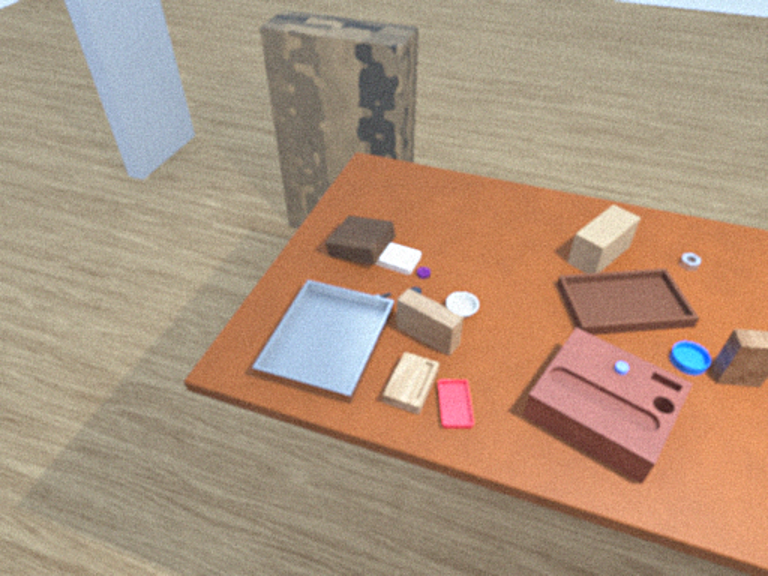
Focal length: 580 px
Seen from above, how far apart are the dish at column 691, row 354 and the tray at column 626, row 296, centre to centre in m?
Around 0.15 metres.
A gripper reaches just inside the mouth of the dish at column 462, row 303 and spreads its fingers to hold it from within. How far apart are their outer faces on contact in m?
Around 0.05 metres.
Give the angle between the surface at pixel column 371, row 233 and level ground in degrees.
Around 9 deg.
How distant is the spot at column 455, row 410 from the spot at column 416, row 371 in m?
Around 0.09 metres.
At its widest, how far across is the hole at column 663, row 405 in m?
Around 0.03 metres.
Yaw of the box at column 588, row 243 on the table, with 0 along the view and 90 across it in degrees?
Around 47 deg.
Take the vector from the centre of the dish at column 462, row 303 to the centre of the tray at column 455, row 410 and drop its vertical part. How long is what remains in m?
Around 0.21 metres.
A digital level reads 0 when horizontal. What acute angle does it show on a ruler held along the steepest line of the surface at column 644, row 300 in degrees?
Around 0 deg.
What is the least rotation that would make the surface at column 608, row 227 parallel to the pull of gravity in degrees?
Around 90 deg.
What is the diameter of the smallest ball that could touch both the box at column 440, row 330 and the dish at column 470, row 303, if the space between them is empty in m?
Around 0.04 metres.
